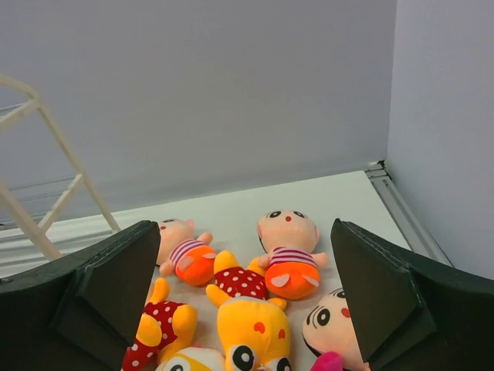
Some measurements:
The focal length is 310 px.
**Does nudging the red dotted dress seen at (237, 281) on its right side, as the camera sees it, move it closer or farther, relative to the pink doll seen at (328, 331)?**
Farther.

**Putting the pink doll seen at (328, 331) into the spot the red dotted dress seen at (237, 281) currently occupies means moving it which way in the image, right or left?**
Left.

**Sweeping upward from the bottom border of the picture, would the yellow toy seen at (193, 359) be reached after the red dotted dress seen at (237, 281)?**
No.

